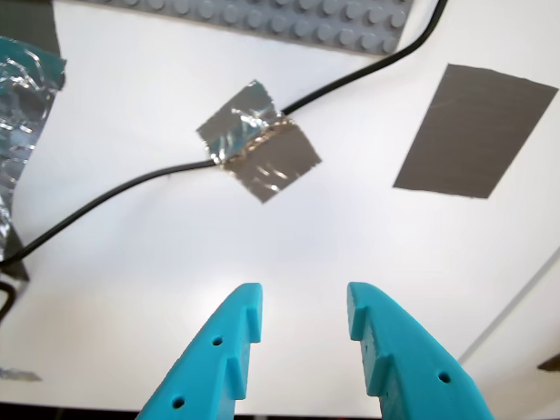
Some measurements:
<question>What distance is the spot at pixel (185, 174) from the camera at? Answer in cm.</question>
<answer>The spot at pixel (185, 174) sits about 14.9 centimetres away.</answer>
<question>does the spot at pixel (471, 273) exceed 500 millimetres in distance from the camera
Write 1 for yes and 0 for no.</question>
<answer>0</answer>
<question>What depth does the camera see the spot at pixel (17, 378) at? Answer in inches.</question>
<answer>It's 9.1 inches away.</answer>
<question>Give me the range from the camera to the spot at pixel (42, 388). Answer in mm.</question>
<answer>Somewhere near 244 millimetres.</answer>
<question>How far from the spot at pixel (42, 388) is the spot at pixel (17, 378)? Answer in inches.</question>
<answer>About 0.8 inches apart.</answer>
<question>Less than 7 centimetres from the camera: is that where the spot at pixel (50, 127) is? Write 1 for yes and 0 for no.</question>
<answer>0</answer>
